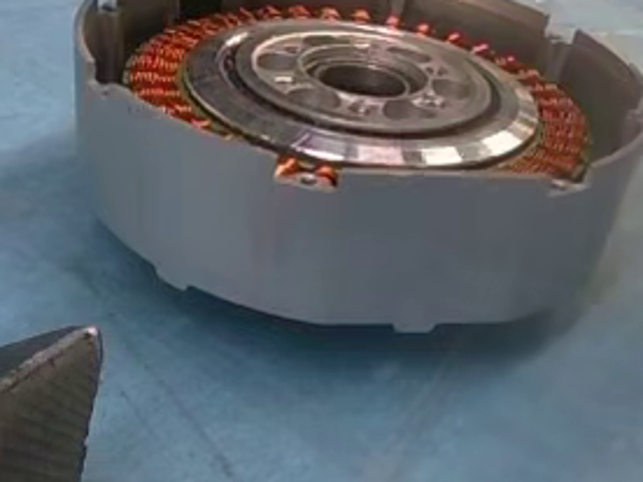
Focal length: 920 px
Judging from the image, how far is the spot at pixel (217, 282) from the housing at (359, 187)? 2.5 centimetres
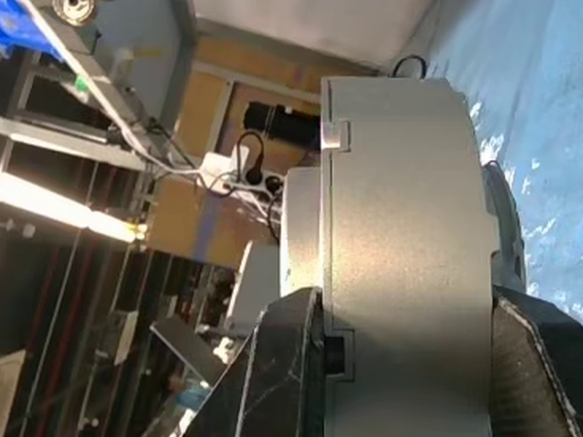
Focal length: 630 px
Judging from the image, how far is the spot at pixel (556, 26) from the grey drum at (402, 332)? 41.0 centimetres
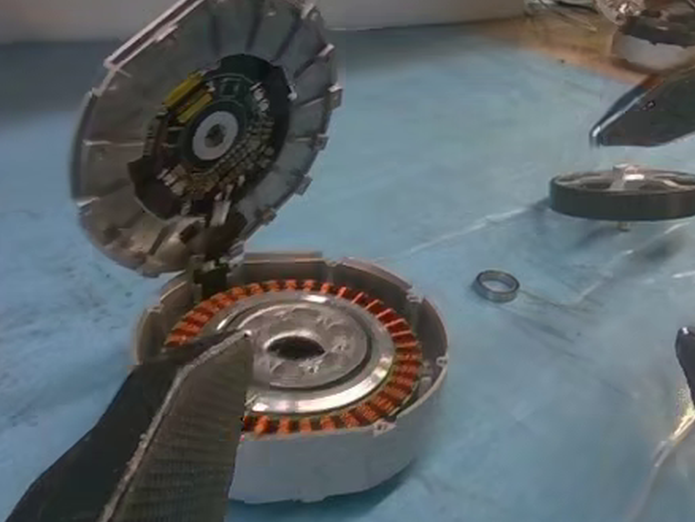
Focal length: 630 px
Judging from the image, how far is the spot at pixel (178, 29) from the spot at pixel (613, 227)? 26.2 centimetres
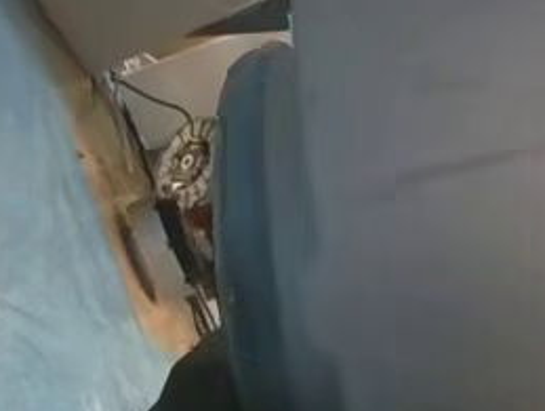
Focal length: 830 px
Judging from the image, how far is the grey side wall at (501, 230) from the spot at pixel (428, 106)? 1.2 centimetres
